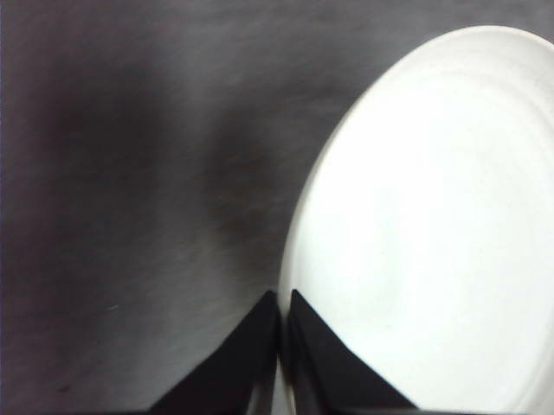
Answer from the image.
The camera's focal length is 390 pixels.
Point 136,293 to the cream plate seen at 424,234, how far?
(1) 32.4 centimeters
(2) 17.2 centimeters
(2) 17.2 centimeters

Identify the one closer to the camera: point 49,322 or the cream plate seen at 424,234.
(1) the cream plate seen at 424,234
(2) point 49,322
(1) the cream plate seen at 424,234

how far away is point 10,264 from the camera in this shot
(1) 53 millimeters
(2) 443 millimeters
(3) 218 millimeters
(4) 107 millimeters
(3) 218 millimeters

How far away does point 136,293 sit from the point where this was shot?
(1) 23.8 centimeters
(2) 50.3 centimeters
(1) 23.8 centimeters

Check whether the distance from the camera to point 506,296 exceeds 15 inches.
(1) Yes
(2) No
(2) No

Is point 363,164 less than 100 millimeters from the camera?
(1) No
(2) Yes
(1) No

